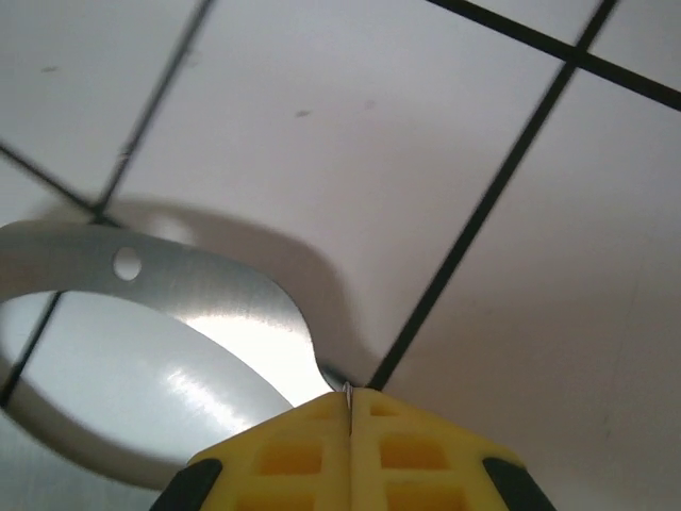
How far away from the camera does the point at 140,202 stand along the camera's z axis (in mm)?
128

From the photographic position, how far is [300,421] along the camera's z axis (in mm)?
76

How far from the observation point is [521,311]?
103mm

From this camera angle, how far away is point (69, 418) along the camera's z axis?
0.132 metres

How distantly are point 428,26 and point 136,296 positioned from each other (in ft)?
0.350

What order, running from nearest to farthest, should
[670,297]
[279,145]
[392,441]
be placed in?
[392,441] → [670,297] → [279,145]

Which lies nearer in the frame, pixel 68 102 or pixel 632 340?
pixel 632 340

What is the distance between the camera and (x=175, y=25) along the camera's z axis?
0.417 ft

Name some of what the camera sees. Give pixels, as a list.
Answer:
- band (214, 309)

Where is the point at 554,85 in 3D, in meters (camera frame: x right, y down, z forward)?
(0.053, -0.043, 0.103)

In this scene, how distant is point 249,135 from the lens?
12.1 centimetres

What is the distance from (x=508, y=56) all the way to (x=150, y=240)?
0.105 m

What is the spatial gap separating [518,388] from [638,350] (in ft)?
0.093

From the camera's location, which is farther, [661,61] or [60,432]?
[60,432]

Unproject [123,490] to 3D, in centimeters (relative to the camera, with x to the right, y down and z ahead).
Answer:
(-6.4, 6.8, 12.4)

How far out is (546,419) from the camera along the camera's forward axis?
0.332ft

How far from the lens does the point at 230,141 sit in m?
0.122

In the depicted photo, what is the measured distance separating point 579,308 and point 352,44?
3.54 inches
